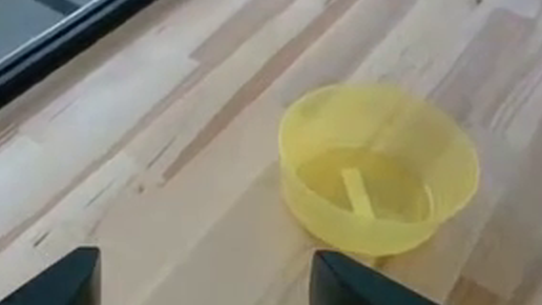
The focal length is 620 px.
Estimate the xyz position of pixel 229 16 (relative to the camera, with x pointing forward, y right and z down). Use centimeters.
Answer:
(54.4, -3.7, -11.8)

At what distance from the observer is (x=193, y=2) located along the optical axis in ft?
1.811

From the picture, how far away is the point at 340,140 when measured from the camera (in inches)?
17.20

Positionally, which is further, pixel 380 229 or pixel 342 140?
pixel 342 140

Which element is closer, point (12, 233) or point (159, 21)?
point (12, 233)

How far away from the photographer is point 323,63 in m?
0.514

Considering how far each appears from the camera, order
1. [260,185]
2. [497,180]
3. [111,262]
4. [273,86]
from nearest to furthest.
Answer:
[111,262], [260,185], [497,180], [273,86]

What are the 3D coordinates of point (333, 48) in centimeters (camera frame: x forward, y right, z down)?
(53.0, 4.8, -8.5)

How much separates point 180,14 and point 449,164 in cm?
26.2

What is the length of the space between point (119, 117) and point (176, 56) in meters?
0.083

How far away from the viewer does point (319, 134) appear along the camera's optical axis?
1.402 feet

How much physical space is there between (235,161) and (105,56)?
0.486 feet

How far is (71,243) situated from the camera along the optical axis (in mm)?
362

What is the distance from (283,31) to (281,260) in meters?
0.233

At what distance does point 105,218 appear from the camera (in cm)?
37.8

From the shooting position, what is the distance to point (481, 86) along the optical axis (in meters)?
0.518

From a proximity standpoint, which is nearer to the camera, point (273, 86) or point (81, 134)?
point (81, 134)

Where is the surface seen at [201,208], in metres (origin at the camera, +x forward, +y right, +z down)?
(0.395, -0.045, 0.036)

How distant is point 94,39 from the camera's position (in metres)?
0.498

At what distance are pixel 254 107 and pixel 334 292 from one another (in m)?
0.376

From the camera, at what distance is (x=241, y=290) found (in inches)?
14.11

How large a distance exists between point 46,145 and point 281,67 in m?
0.196

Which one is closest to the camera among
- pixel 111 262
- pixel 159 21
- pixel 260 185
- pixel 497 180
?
pixel 111 262
